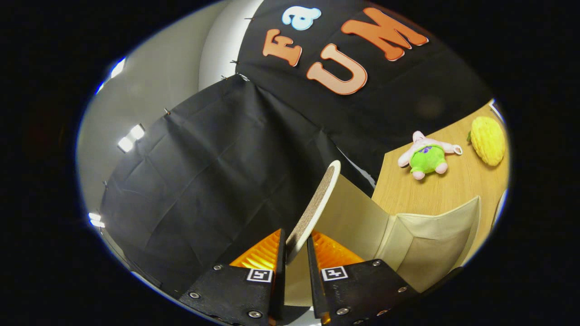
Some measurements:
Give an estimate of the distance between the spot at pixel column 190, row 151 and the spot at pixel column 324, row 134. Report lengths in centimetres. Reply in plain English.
The spot at pixel column 190, row 151 and the spot at pixel column 324, row 134 sit about 89.9 centimetres from each other.
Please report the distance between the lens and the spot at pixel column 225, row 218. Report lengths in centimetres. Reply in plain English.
The camera is separated from the spot at pixel column 225, row 218 by 68.6 centimetres.
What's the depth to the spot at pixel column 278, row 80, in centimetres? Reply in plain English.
The spot at pixel column 278, row 80 sits 90.1 centimetres from the camera.
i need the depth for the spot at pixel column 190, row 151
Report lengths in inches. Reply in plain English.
The z-distance from the camera to the spot at pixel column 190, row 151 is 29.2 inches.
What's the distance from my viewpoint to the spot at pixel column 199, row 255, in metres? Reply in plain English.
Seen from the camera, the spot at pixel column 199, row 255 lies at a depth of 0.552 metres.
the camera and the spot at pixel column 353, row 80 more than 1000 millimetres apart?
No
